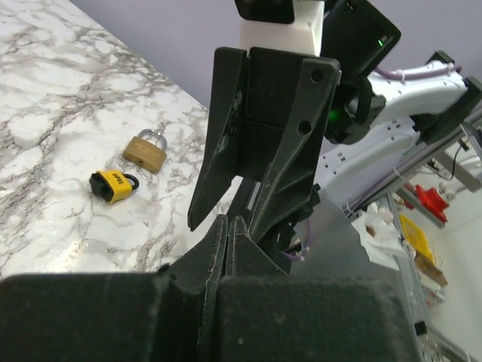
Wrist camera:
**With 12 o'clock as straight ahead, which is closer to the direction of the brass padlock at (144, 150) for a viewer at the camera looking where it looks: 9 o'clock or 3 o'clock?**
9 o'clock

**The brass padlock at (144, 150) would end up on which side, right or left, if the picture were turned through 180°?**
right

